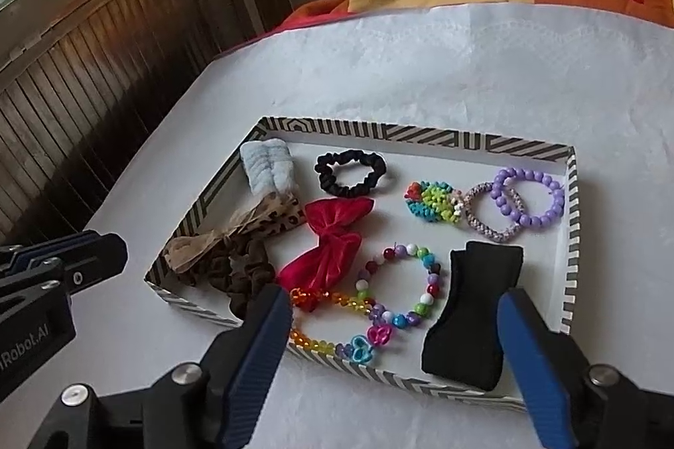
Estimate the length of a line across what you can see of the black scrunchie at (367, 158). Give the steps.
Actual size ≈ 6.6 cm
Edge pixels: (319, 178), (386, 169)
Size in pixels = sqrt((386 - 319)^2 + (178 - 169)^2) = 68 px
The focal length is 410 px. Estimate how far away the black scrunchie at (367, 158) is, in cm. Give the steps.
Depth = focal length * actual size / size in pixels = 410 * 6.6 / 68 = 39.8 cm
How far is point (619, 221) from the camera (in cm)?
31.6
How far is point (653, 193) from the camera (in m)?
0.329
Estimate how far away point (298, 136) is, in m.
0.439
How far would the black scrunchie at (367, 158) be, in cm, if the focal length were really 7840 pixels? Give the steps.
Depth = focal length * actual size / size in pixels = 7840 * 6.6 / 68 = 760.9 cm
